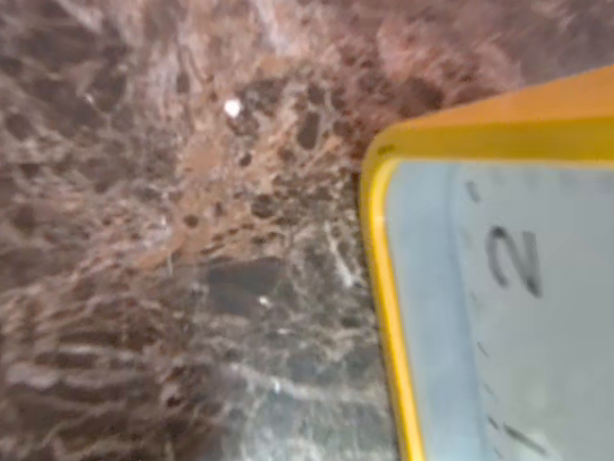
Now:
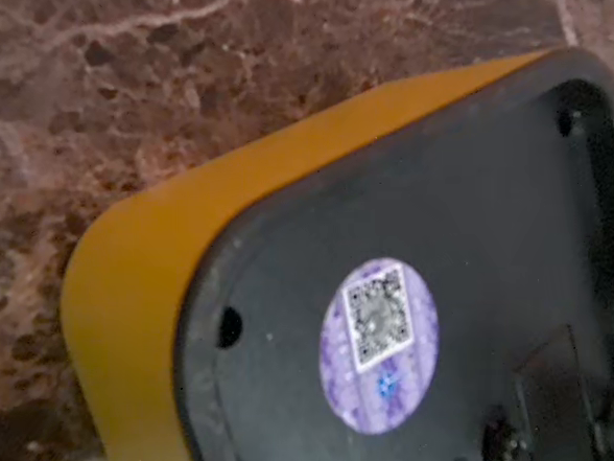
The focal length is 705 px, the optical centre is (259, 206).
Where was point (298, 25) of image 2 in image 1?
out of view
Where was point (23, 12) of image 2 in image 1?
out of view
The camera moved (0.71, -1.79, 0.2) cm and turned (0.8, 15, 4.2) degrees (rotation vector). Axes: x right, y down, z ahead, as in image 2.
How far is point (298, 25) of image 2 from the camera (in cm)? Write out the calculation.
Same point in image 1: out of view, so can't triangulate
Depth ~ 13.7 cm
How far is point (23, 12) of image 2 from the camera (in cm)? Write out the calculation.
Same point in image 1: out of view, so can't triangulate
Depth ~ 10.7 cm
